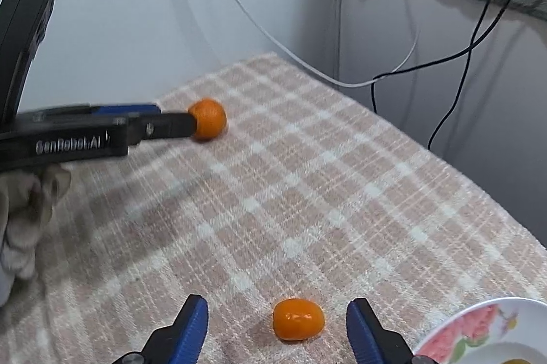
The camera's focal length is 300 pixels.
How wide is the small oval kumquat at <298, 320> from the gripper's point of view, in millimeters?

About 29 mm, judging by the image.

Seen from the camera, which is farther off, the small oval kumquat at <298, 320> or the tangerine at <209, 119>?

The tangerine is the more distant one.

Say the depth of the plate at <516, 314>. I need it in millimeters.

Somewhere near 126 mm.

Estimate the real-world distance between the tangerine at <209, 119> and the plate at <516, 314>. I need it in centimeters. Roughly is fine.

About 28 cm apart.

